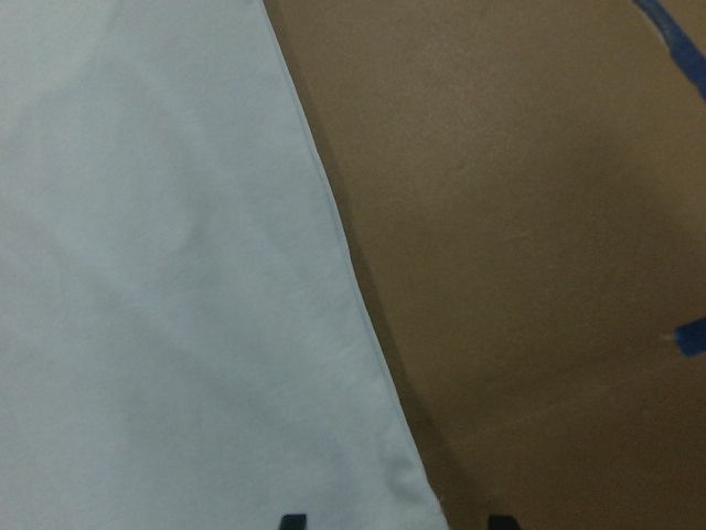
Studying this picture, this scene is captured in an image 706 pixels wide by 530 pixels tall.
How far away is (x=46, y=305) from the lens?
0.798ft

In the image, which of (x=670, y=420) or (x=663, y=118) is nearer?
(x=670, y=420)

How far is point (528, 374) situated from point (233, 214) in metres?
0.142

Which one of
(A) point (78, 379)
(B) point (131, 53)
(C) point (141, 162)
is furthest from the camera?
(B) point (131, 53)

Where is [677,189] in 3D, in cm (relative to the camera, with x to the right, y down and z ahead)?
(11.9, -2.7, 18.7)

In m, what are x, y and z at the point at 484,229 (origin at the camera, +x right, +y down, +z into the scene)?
(0.051, -0.013, 0.201)

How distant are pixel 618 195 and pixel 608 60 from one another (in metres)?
0.062

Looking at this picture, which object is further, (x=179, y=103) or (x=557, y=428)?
(x=179, y=103)

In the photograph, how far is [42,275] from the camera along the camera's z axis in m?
0.250

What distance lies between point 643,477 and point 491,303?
7.3cm

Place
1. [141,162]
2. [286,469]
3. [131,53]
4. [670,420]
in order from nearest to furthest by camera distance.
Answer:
[670,420], [286,469], [141,162], [131,53]

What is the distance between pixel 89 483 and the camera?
0.693 ft

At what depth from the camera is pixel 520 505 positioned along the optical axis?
0.551 feet

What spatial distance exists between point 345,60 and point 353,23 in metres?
0.022

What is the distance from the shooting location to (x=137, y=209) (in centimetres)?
24.8

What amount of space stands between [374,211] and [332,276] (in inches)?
1.30

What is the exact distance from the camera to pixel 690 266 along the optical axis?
0.582 ft

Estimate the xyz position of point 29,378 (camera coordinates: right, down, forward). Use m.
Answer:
(-0.149, 0.053, 0.234)

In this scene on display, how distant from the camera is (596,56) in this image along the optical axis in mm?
212

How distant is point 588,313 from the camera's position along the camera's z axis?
0.595 feet

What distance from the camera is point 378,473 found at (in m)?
0.182

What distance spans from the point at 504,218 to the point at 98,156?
206mm

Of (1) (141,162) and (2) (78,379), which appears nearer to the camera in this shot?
(2) (78,379)
